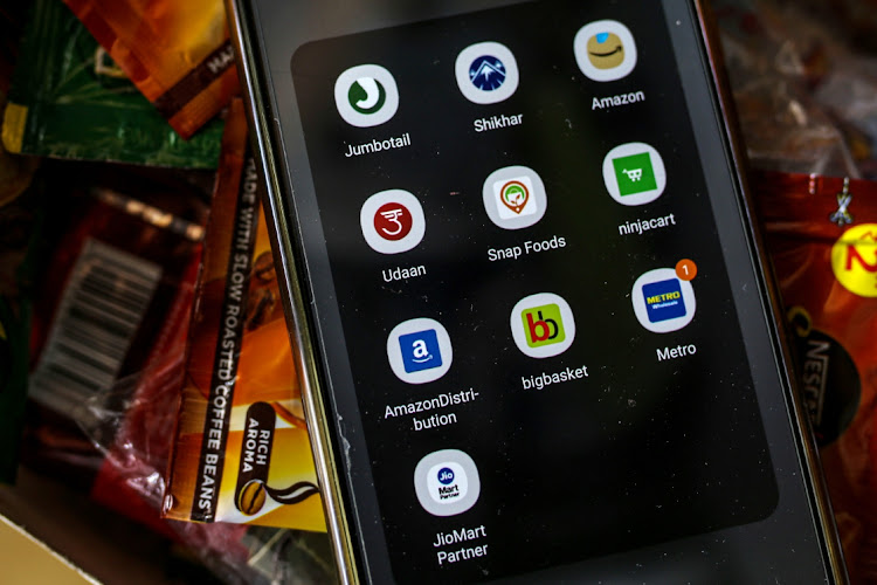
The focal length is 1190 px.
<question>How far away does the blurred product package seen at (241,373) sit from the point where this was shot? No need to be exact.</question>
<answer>About 21 cm.</answer>
